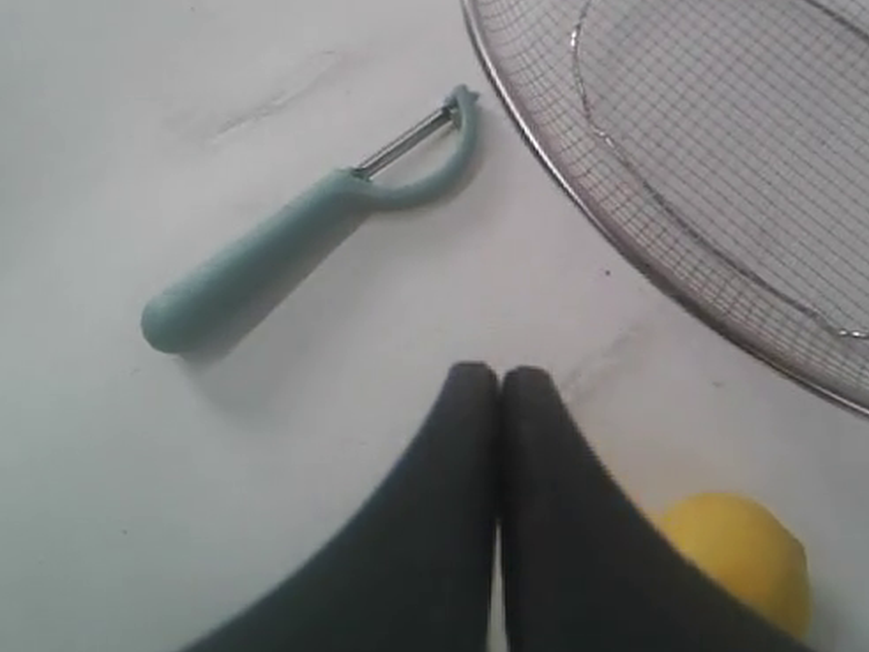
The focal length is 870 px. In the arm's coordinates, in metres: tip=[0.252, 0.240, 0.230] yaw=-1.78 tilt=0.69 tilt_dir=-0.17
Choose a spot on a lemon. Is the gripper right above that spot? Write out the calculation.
Lemon: pixel (740, 562)
Spot straight below the gripper: (504, 481)
Gap right in the picture ~ 0.072 m
Gap up in the picture ~ -0.023 m
Picture right, in the arm's axes = (cos(yaw), sin(yaw)) = (cos(-1.78), sin(-1.78)) = (-0.208, -0.978)
Picture up, in the arm's axes = (-sin(yaw), cos(yaw)) = (0.978, -0.208)
Move = gap right * picture right + gap up * picture up = 0.072 * (-0.208, -0.978) + (-0.023) * (0.978, -0.208) = (-0.037, -0.066) m
New position = tip + move = (0.252, 0.240) + (-0.037, -0.066) = (0.215, 0.174) m
Length of the move = sqrt((-0.037)**2 + (-0.066)**2) = 0.076 m
Lined up (within 0.02 m)? 0.076 >= 0.02, so no
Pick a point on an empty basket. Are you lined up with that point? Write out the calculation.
Empty basket: pixel (520, 82)
Spot straight below the gripper: (504, 481)
Gap right in the picture ~ 0.003 m
Gap up in the picture ~ 0.148 m
Picture right, in the arm's axes = (cos(yaw), sin(yaw)) = (cos(-1.78), sin(-1.78)) = (-0.208, -0.978)
Picture up, in the arm's axes = (-sin(yaw), cos(yaw)) = (0.978, -0.208)
Move = gap right * picture right + gap up * picture up = 0.003 * (-0.208, -0.978) + 0.148 * (0.978, -0.208) = (0.144, -0.034) m
New position = tip + move = (0.252, 0.240) + (0.144, -0.034) = (0.396, 0.206) m
Length of the move = sqrt(0.144**2 + (-0.034)**2) = 0.148 m
Lined up (within 0.02 m)? 0.148 >= 0.02, so no
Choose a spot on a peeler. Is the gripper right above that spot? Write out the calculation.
Peeler: pixel (290, 253)
Spot straight below the gripper: (504, 481)
Gap right in the picture ~ -0.088 m
Gap up in the picture ~ 0.086 m
Picture right, in the arm's axes = (cos(yaw), sin(yaw)) = (cos(-1.78), sin(-1.78)) = (-0.208, -0.978)
Picture up, in the arm's axes = (-sin(yaw), cos(yaw)) = (0.978, -0.208)
Move = gap right * picture right + gap up * picture up = -0.088 * (-0.208, -0.978) + 0.086 * (0.978, -0.208) = (0.102, 0.068) m
New position = tip + move = (0.252, 0.240) + (0.102, 0.068) = (0.354, 0.308) m
Length of the move = sqrt(0.102**2 + 0.068**2) = 0.123 m
Lined up (within 0.02 m)? 0.123 >= 0.02, so no
